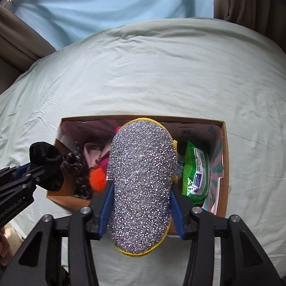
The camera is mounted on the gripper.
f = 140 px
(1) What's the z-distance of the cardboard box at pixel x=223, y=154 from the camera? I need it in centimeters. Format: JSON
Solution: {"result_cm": 16.8}
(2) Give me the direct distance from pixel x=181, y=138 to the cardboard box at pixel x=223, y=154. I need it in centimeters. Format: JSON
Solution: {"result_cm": 8.9}
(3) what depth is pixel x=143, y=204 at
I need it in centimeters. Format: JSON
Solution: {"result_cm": 8.7}
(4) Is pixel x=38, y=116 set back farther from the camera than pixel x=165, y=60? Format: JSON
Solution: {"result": true}
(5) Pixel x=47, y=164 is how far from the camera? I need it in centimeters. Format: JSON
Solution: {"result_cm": 13.9}
